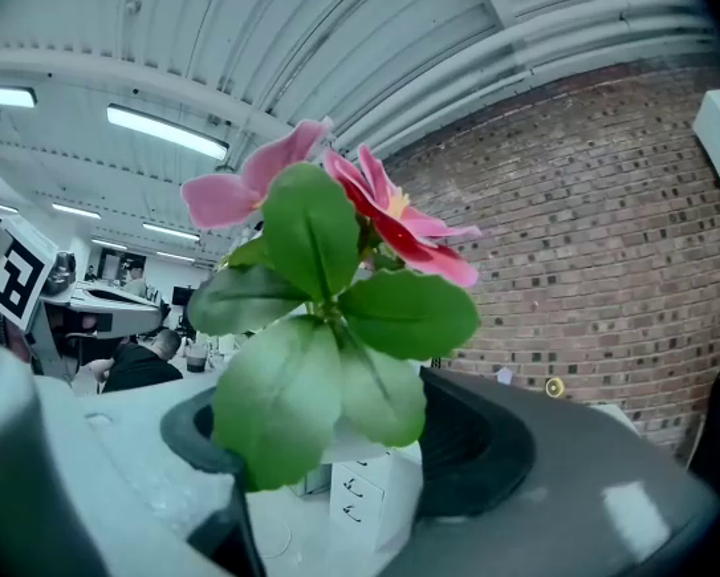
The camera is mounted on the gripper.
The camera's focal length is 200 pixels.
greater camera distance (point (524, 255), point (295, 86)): point (295, 86)
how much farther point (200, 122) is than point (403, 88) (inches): 11.9
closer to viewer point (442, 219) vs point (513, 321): point (513, 321)
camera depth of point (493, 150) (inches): 38.3
